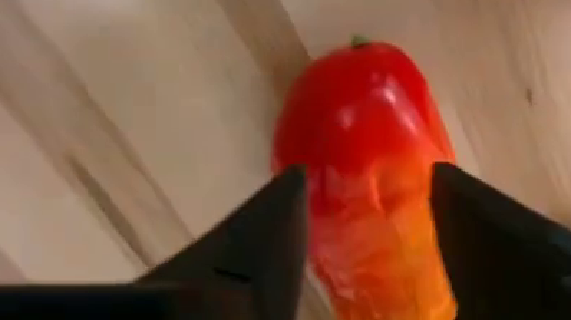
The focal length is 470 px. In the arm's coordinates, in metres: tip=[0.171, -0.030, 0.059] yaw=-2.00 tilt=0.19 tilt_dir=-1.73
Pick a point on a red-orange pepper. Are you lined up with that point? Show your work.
Red-orange pepper: pixel (362, 198)
Going straight down, the gripper lands at: (363, 158)
Offset right in the image ≈ -0.001 m
Offset up in the image ≈ -0.012 m
Image right, in the arm's axes = (cos(yaw), sin(yaw)) = (cos(-2.00), sin(-2.00)) = (-0.416, -0.909)
Image up, in the arm's axes = (-sin(yaw), cos(yaw)) = (0.909, -0.416)
Move = offset right × image right + offset up × image up = -0.001 × (-0.416, -0.909) + (-0.012) × (0.909, -0.416) = (-0.010, 0.006) m
Target = tip + move = (0.171, -0.030) + (-0.010, 0.006) = (0.161, -0.024) m
Distance to move = √((-0.010)² + 0.006²) = 0.012 m
Lined up (within 0.02 m)? 0.012 < 0.02, so yes
